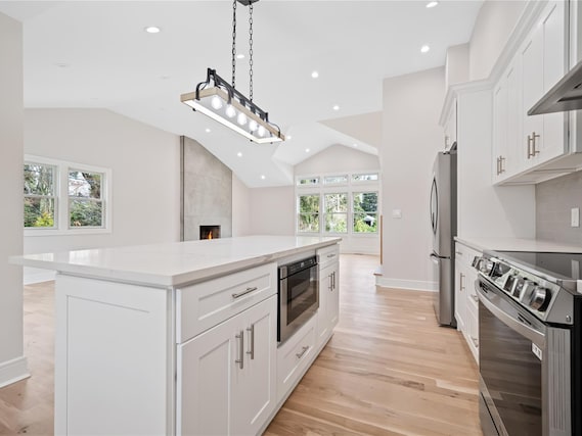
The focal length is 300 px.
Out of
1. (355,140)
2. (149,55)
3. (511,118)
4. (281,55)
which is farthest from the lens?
(355,140)

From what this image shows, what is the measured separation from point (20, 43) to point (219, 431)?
272 cm

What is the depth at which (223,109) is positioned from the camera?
2292mm

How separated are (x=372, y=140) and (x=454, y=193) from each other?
492 cm

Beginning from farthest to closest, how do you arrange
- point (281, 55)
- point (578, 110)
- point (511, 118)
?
1. point (281, 55)
2. point (511, 118)
3. point (578, 110)

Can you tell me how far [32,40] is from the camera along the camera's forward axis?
275 centimetres

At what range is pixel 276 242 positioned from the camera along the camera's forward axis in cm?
215

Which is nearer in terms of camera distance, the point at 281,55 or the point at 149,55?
the point at 149,55

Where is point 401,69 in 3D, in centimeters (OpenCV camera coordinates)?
(168, -225, 442)

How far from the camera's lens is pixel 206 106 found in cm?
216

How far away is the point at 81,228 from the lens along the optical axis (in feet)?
19.1

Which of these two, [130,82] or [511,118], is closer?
[511,118]

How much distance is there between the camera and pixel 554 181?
6.81ft

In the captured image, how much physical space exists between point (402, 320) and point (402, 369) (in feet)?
3.54

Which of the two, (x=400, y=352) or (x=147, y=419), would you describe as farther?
(x=400, y=352)

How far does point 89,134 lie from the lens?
231 inches

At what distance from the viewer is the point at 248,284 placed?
1317mm

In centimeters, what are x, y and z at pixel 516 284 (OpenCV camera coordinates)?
(80, 24, 102)

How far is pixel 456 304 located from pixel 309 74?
13.1ft

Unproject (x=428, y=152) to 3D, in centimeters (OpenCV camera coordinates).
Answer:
(207, -99, 437)

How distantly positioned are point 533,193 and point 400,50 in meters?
2.59

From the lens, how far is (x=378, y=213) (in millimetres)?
9530

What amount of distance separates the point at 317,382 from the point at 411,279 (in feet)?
9.83
